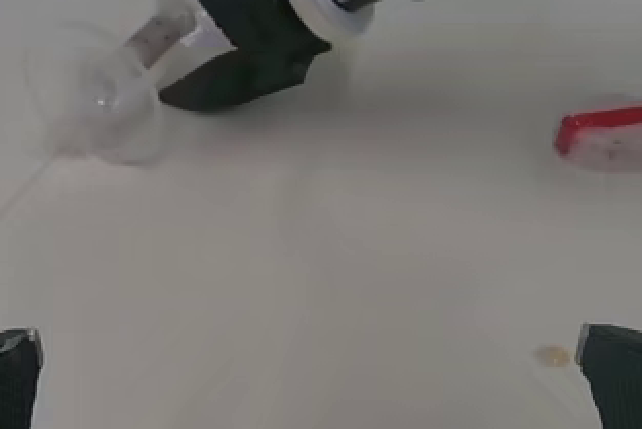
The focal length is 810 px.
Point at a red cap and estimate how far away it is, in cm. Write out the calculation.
Pixel: (612, 132)
Opposite edges: (604, 107), (615, 172)
Size in pixels = √((615 − 604)² + (172 − 107)²) = 66 px
Real size ≈ 2.4 cm
Depth = focal length × real size ÷ size in pixels = 810 × 2.4 ÷ 66 = 29.5 cm
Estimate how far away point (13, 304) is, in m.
0.288
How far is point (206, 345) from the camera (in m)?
0.257
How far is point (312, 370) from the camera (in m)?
0.242
